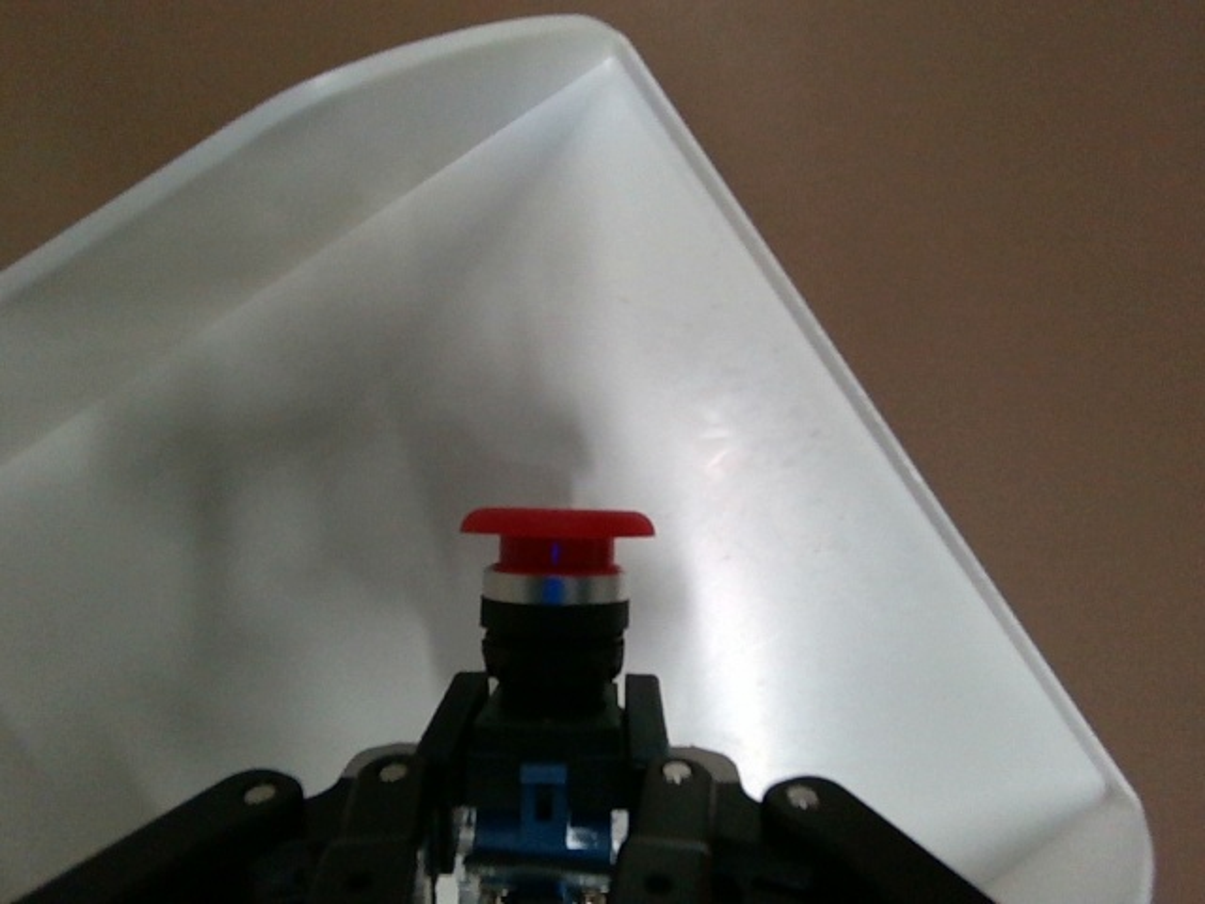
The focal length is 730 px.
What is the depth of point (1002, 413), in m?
0.207
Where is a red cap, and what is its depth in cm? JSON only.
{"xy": [546, 541], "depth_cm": 13.7}
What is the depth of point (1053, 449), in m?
0.207
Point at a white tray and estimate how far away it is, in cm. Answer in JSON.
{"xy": [458, 277], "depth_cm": 19.7}
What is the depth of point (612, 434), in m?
0.199
